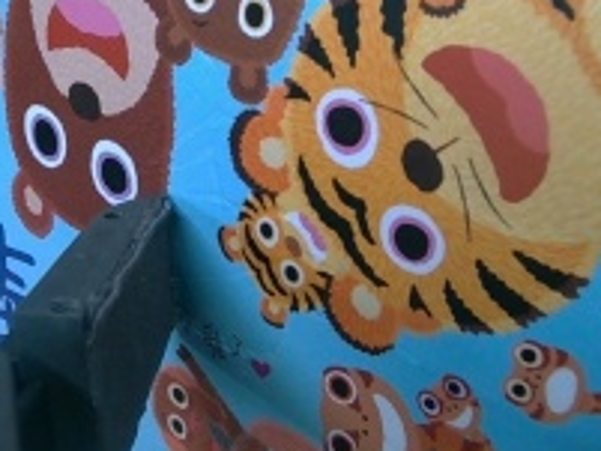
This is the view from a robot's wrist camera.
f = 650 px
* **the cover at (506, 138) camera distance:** 7.0 cm
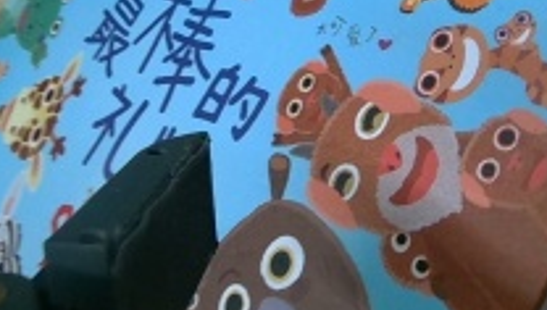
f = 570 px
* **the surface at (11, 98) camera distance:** 25.3 cm
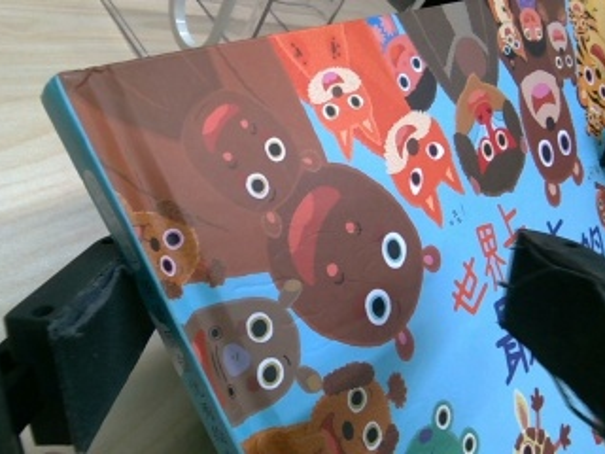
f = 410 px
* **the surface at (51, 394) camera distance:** 6.2 cm
